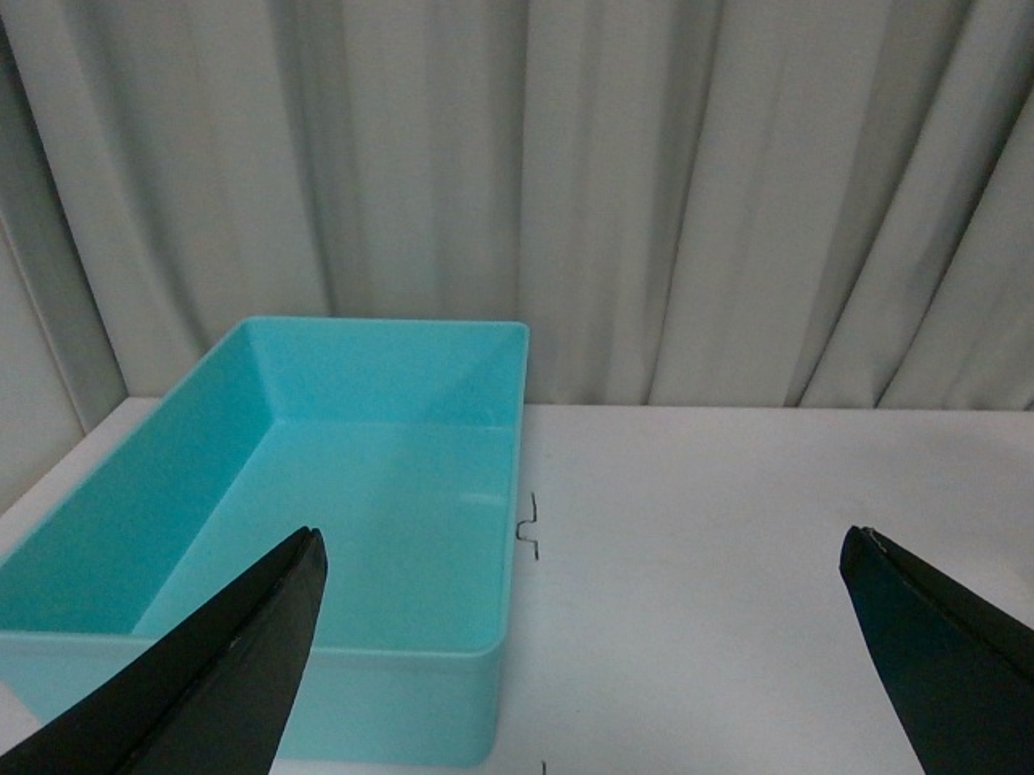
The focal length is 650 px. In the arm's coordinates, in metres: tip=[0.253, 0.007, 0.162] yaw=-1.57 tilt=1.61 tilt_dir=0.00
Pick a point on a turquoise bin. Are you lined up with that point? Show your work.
Turquoise bin: at (372, 703)
Where the gripper would land, going straight down: below the image
Gap right in the image ≈ -0.068 m
Gap up in the image ≈ 0.110 m
Image right, in the arm's axes = (cos(yaw), sin(yaw)) = (cos(-1.57), sin(-1.57)) = (0.001, -1.000)
Image up, in the arm's axes = (-sin(yaw), cos(yaw)) = (1.000, 0.001)
Move = gap right × image right + gap up × image up = -0.068 × (0.001, -1.000) + 0.110 × (1.000, 0.001) = (0.110, 0.068) m
Goal = tip + move = (0.253, 0.007) + (0.110, 0.068) = (0.363, 0.075) m
Length of the move = √(0.110² + 0.068²) = 0.129 m
Lined up (within 0.02 m)? 0.129 ≥ 0.02, so no
